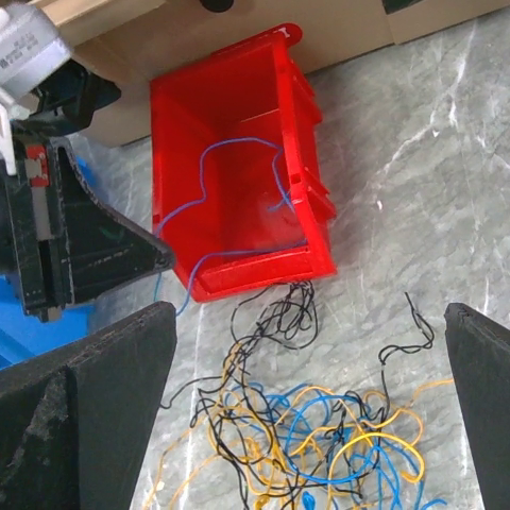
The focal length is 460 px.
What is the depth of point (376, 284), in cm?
35.4
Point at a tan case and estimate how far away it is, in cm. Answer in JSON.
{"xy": [133, 45], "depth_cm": 33.0}
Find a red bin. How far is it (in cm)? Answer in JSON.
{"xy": [236, 114], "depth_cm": 41.7}
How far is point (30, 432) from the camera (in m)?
0.076
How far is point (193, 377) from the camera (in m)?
0.388
